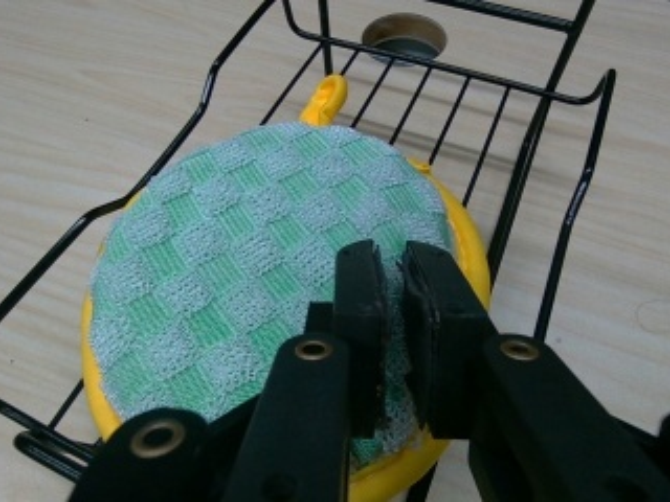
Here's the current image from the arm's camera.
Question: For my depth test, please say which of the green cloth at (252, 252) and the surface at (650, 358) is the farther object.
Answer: The surface at (650, 358) sits farther back.

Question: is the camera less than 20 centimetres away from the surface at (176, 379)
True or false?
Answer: true

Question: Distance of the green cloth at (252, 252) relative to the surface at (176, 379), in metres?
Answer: About 0.034 metres apart.

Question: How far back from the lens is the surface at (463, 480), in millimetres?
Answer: 149 millimetres.

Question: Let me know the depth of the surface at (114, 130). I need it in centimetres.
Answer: Approximately 24.6 centimetres.

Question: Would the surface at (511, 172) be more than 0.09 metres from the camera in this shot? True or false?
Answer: true

